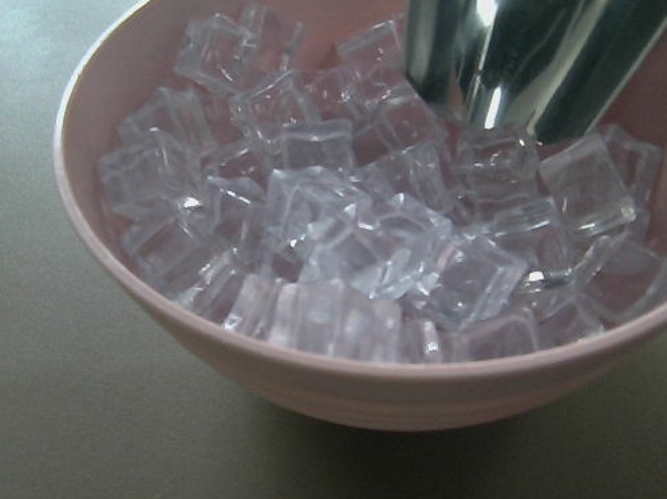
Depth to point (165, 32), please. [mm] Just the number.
222
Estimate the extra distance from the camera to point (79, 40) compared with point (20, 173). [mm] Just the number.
77
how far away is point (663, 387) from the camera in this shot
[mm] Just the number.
224
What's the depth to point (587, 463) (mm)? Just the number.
207
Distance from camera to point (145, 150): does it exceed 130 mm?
yes
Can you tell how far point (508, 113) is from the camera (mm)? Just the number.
217
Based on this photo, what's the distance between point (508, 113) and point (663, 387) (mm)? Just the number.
113
